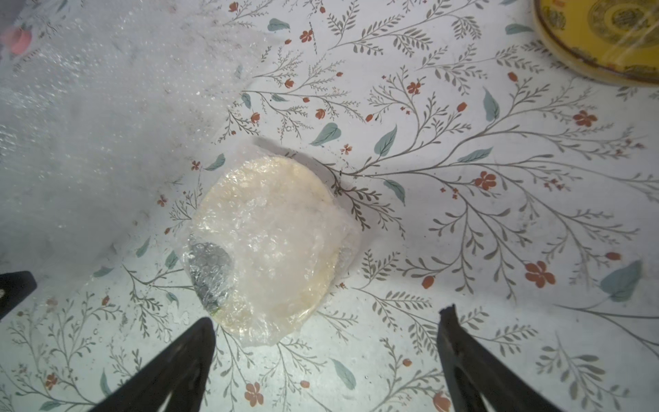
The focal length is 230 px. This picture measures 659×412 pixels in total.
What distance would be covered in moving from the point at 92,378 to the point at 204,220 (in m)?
0.207

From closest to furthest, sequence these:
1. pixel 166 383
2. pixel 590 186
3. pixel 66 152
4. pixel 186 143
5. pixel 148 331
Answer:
1. pixel 166 383
2. pixel 590 186
3. pixel 148 331
4. pixel 186 143
5. pixel 66 152

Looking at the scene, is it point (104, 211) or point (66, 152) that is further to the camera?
point (66, 152)

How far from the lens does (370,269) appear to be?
0.205m

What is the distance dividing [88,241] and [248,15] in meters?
0.338

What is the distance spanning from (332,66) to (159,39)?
275 millimetres

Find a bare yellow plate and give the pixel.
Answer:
(606, 39)

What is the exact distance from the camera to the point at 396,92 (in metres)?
0.235

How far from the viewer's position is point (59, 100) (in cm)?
35.6

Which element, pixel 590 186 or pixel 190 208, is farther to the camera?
pixel 190 208

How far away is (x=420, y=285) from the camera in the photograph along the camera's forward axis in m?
0.193

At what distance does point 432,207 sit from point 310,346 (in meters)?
0.158

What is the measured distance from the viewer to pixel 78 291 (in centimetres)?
27.3

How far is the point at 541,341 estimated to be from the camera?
0.168 m

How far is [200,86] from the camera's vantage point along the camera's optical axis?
29.7cm

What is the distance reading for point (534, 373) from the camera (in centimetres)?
16.5

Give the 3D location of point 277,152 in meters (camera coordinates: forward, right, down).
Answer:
(0.252, -0.054, -0.051)

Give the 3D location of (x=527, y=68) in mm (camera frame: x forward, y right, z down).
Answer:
(210, 184, -114)
